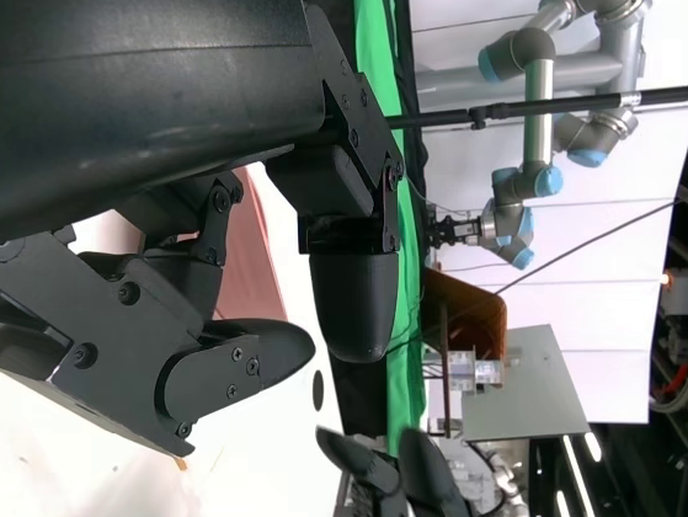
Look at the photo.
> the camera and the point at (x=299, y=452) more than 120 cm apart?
no
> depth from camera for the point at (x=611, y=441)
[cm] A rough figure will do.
472 cm
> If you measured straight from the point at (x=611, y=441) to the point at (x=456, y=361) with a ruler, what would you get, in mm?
4531 mm
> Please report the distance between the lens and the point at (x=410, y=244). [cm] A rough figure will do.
112 cm
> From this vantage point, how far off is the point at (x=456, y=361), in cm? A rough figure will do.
114 cm
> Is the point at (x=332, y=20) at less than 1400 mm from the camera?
yes
